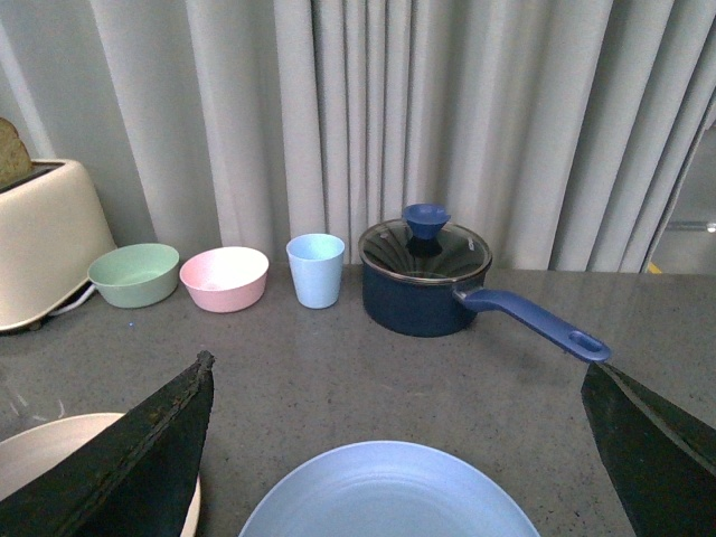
What left-right and up-down translation of the end effector aligns it with the large round matte pink plate at (28, 453), leaving depth alone? In cm, please. Roughly is fine. left by 29 / down by 25
Along the viewing direction, how far away is the large round matte pink plate at (28, 453)? In cm, please. Roughly is fine. Leave out the unit. 37
